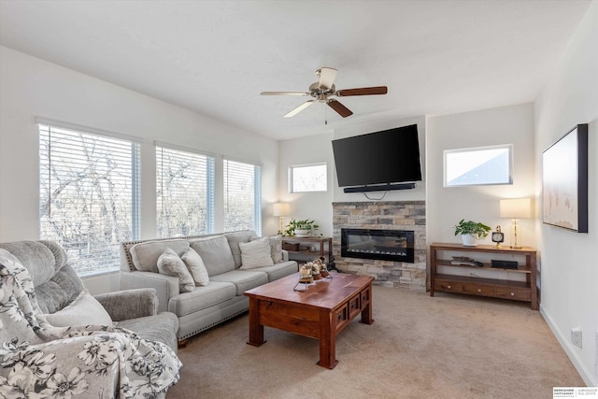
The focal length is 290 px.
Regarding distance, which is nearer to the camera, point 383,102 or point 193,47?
point 193,47

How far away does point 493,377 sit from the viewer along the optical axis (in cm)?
213

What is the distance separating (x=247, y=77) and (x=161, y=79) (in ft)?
3.10

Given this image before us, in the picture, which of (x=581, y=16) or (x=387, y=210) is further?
(x=387, y=210)

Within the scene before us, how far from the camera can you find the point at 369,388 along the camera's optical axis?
2.02m

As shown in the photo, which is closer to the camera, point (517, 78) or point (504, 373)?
point (504, 373)

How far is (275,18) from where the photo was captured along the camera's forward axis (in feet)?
6.97

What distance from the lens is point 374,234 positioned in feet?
15.8

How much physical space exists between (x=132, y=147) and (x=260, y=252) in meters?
2.07

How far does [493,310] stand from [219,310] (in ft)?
10.6

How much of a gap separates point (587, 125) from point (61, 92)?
14.7 ft

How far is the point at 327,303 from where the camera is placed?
2373 millimetres

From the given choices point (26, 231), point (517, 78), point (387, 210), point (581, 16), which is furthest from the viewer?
point (387, 210)

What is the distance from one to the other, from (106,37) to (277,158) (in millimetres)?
3868

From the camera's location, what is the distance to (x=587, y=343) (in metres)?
2.05

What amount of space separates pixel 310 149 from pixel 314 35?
11.1 feet

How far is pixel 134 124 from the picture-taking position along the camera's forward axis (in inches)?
138

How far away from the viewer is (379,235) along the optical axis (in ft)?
15.6

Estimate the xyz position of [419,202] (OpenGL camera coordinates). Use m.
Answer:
(1.83, -0.04, -4.46)

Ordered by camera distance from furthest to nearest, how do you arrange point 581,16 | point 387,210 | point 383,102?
1. point 387,210
2. point 383,102
3. point 581,16

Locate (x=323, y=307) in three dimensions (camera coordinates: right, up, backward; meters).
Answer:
(0.19, -0.84, -2.27)

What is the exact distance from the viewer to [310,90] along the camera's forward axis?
2.75m

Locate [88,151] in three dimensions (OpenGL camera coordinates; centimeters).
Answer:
(-224, 51, -311)
